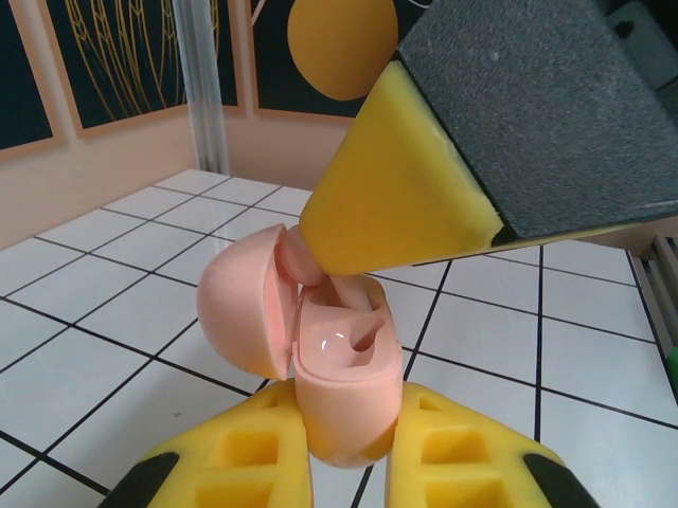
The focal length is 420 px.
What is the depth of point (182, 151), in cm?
74.8
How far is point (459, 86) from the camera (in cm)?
6.5
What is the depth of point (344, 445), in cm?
7.2
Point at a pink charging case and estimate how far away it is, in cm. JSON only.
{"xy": [257, 322], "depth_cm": 6.7}
